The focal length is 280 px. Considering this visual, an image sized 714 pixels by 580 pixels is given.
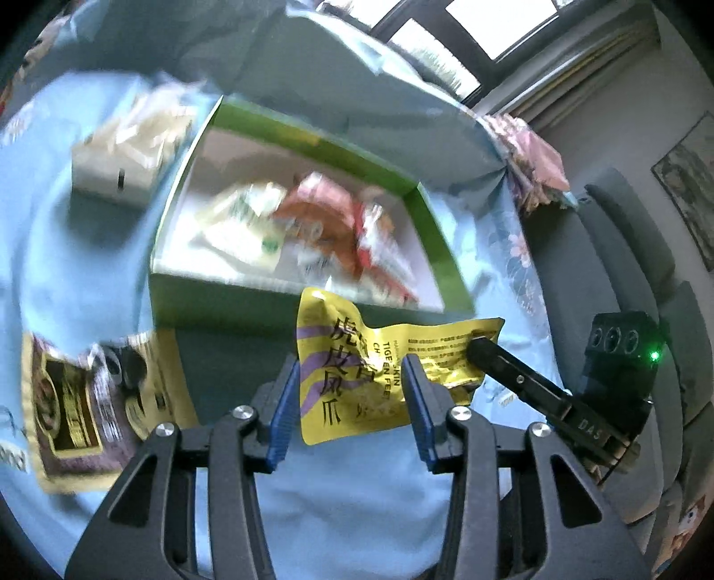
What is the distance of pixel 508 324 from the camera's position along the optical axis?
0.497 metres

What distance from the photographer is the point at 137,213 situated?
16.2cm

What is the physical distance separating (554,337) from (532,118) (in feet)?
3.542

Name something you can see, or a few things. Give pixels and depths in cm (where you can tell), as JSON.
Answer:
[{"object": "orange pack", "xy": [313, 209], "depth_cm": 20.2}, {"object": "white carton", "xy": [116, 174]}, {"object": "green box", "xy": [223, 299], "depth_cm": 13.3}, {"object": "grey sofa", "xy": [625, 268]}, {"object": "black-and-yellow pouch", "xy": [89, 401]}]

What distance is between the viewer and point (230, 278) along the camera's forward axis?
0.121m

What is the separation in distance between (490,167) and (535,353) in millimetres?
526

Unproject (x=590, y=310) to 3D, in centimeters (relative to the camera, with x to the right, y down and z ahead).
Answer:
(76.4, 6.0, 66.0)

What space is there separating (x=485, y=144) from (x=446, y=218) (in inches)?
13.37

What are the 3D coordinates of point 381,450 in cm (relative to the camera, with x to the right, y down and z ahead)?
(1.9, 12.9, 19.5)

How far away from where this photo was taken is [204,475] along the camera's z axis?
116mm

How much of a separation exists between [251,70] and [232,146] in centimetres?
24.4

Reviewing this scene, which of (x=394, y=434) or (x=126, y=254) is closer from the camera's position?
(x=126, y=254)

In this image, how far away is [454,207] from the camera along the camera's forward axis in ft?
1.881

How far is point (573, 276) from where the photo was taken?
715mm

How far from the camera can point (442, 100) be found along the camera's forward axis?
1.618 feet

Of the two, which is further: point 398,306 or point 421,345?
point 398,306

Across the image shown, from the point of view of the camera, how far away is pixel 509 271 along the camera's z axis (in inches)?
25.91

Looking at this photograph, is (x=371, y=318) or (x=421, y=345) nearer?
(x=421, y=345)
